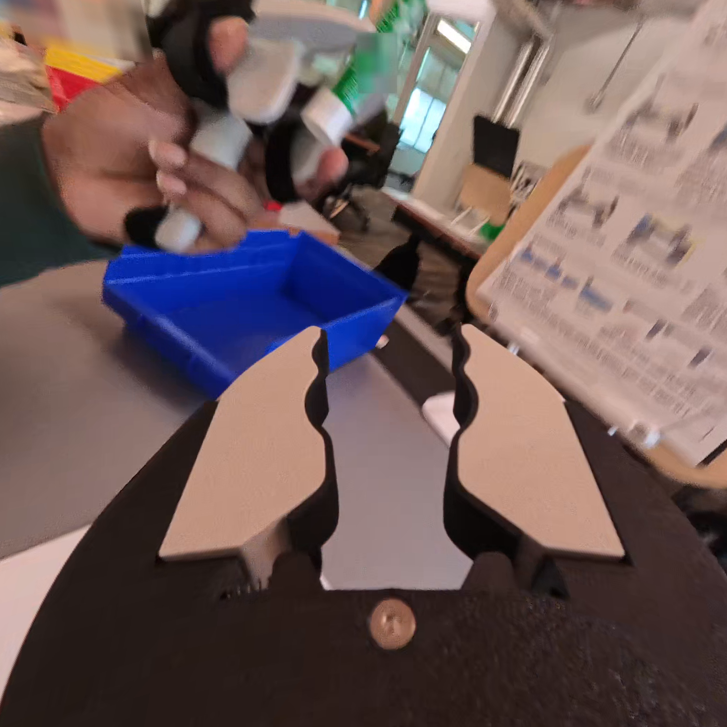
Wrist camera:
What is the distance between the camera and the spot at pixel (108,250)?
Answer: 9.9 inches.
Quick one: how much further out is the spot at pixel (476,456) than the spot at pixel (427,656)?
Answer: 1.2 inches.
Relative to the camera, is the spot at pixel (145,419) nearer than the spot at pixel (178,475)?
Answer: No.
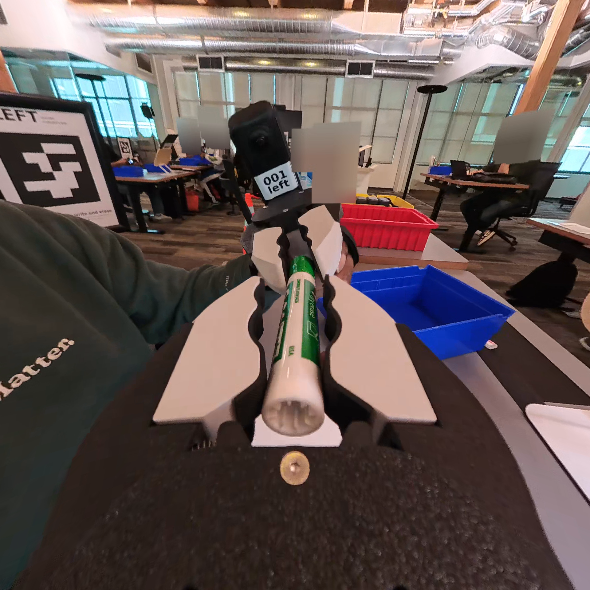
What is the distance between the camera and the spot at pixel (125,427)?
Answer: 2.4 inches.
Relative to the camera, is the spot at pixel (136,362) nearer than the spot at pixel (384,44)?
Answer: Yes.
